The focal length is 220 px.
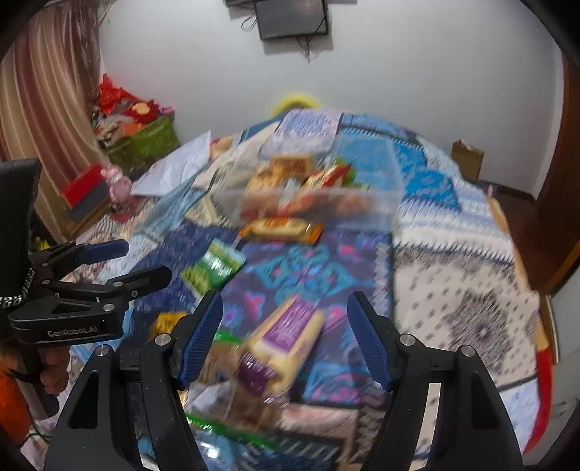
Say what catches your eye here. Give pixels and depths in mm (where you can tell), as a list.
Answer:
- clear plastic box [381,207]
- curtain [47,91]
- small cardboard box [468,156]
- yellow-and-purple packet [286,337]: 156 mm
- green packet [214,268]: 267 mm

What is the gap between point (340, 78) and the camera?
40.62 inches

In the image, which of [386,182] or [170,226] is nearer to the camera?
[386,182]

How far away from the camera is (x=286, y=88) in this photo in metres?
1.16

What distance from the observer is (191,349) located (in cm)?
6.9

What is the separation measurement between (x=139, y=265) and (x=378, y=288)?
377 mm

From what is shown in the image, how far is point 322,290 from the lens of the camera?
23.6 cm

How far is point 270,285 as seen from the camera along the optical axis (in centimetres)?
25.2

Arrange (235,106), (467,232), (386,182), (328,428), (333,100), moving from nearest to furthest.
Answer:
(328,428)
(467,232)
(386,182)
(333,100)
(235,106)

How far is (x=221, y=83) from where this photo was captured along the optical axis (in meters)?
1.19

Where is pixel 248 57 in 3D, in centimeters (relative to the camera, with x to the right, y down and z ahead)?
(-21.4, -113.4, 103.2)

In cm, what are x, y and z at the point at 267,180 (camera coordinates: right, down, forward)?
(-2.3, -8.8, 32.3)

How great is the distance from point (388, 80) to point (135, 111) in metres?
1.70

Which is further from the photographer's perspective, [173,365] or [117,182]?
[117,182]

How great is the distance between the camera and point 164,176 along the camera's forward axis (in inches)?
33.40

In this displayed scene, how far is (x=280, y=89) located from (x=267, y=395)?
1482 millimetres

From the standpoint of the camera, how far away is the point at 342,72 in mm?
1003

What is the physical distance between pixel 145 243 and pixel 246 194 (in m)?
0.26
